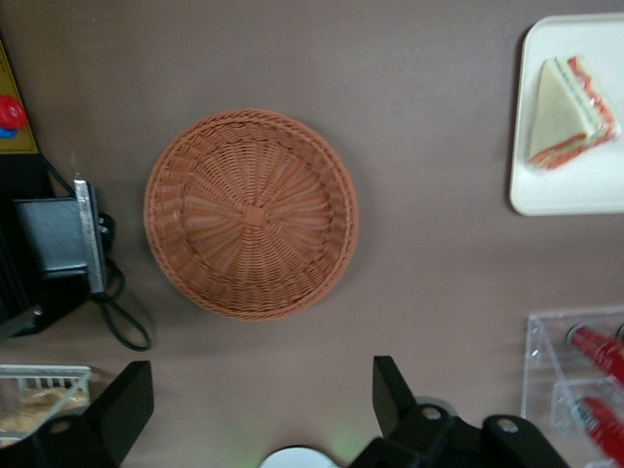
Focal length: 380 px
Input: Roughly how far is pixel (416,26) from pixel (558,359) in the actual scene? Give it in centimetres. No need to be exact. Number only.
Output: 57
Input: Where in the image can you see the cream tray? Write "n/a" for anything that's not in the picture.
Output: (565,190)
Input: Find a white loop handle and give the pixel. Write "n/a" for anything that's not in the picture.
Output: n/a
Input: how far away is the sandwich located at (570,111) from the camera in this shot
Give it in centimetres. No need to be exact. Number only. Write "n/a" for anything that's not in the picture.
Output: 47
Input: What distance is the round reddish-brown wicker basket located at (252,214) from the camera at? Give it in centimetres. No need to be exact. Number only. Write "n/a" for anything that's not in the picture.
Output: 55
